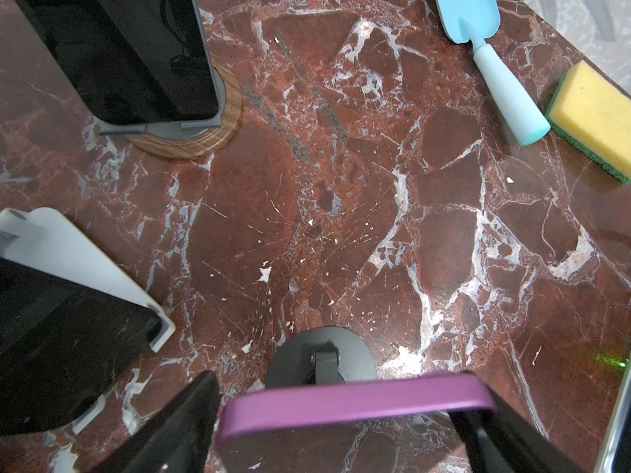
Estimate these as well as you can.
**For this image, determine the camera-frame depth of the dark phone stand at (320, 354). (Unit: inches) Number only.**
7.5

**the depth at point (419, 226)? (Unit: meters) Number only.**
0.226

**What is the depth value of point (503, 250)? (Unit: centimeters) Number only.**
22.9

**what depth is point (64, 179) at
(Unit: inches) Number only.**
8.1

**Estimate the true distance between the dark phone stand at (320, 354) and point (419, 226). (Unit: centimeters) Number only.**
12.8

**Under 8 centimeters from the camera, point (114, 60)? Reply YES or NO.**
NO

